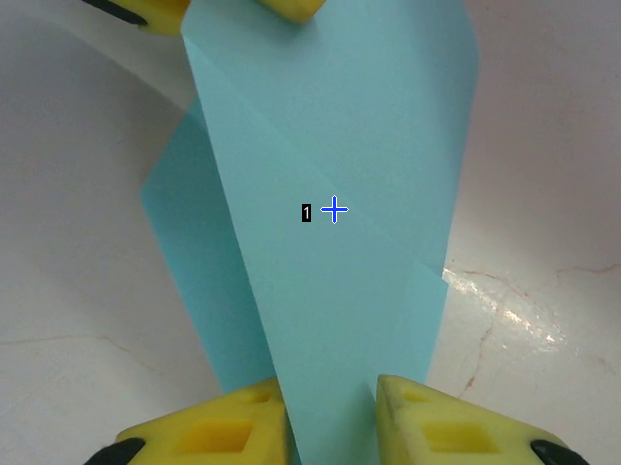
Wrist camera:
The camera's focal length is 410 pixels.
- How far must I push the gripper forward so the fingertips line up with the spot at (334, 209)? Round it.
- about 0.04 meters
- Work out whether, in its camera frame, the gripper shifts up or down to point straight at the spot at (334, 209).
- up
